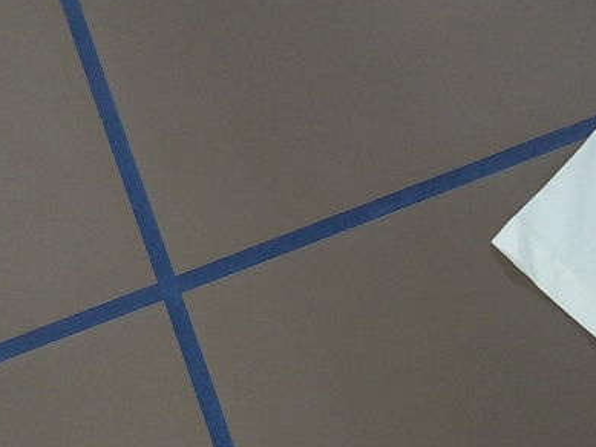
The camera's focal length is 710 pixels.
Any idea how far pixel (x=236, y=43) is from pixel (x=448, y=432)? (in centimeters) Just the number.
24.2
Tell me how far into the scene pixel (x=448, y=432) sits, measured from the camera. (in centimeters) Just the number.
35.9
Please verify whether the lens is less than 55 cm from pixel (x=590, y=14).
Yes.
